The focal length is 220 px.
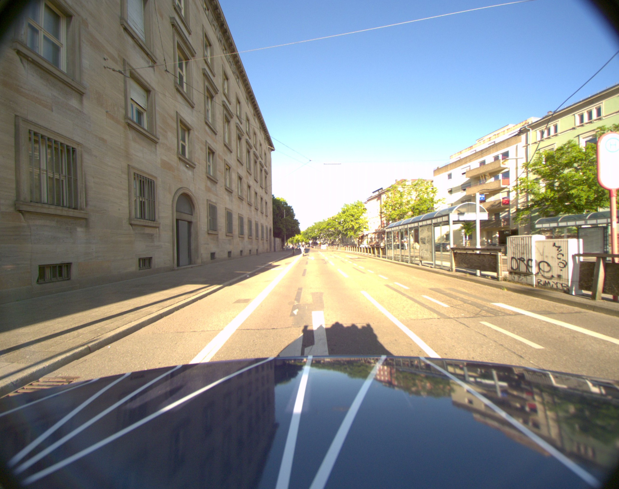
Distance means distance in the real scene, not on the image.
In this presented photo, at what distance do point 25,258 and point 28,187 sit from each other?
196 cm

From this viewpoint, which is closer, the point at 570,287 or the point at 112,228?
the point at 570,287

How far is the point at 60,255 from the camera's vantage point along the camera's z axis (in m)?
6.42

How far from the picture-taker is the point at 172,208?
1154 centimetres

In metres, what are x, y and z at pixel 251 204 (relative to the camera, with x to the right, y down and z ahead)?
(-7.20, -5.08, 26.33)

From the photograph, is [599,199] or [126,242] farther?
[599,199]

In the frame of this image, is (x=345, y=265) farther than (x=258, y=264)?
No

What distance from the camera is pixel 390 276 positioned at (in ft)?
33.5

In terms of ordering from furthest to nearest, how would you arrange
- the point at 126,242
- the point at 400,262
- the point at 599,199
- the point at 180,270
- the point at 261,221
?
the point at 261,221
the point at 599,199
the point at 400,262
the point at 180,270
the point at 126,242

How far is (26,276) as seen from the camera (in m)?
5.68

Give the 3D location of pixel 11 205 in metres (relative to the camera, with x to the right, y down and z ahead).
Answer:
(-7.44, -1.02, 5.40)

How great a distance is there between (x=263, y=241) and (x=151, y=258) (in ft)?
75.5

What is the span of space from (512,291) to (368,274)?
5636 mm

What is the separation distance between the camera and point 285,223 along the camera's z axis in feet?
176

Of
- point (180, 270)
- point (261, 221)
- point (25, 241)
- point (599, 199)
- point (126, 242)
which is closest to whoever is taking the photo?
point (25, 241)

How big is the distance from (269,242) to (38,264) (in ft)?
105

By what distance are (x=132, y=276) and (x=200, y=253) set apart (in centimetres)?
538

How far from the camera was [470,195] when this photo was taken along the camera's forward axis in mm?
35698

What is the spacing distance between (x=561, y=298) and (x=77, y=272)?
1363cm

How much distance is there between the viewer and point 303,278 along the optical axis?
10505mm

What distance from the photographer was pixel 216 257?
1692cm

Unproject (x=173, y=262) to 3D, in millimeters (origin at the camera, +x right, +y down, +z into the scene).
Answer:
(-7303, 800, 11598)

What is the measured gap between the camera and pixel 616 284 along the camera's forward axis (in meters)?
4.44
